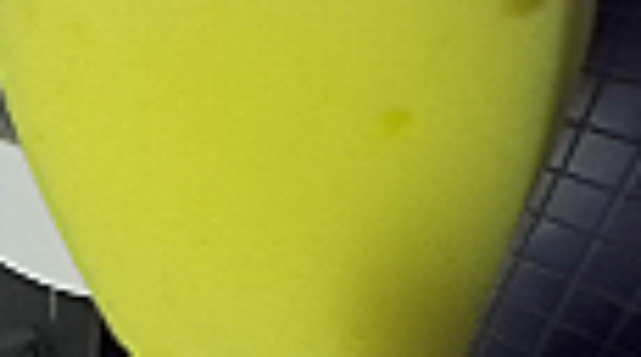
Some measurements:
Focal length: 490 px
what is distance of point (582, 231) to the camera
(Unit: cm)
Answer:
52.7 cm
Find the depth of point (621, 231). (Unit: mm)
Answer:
509 mm
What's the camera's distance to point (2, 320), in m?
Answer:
0.877 m
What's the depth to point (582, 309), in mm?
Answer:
547 mm
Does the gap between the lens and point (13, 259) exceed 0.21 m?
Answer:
yes
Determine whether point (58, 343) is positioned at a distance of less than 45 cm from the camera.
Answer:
no
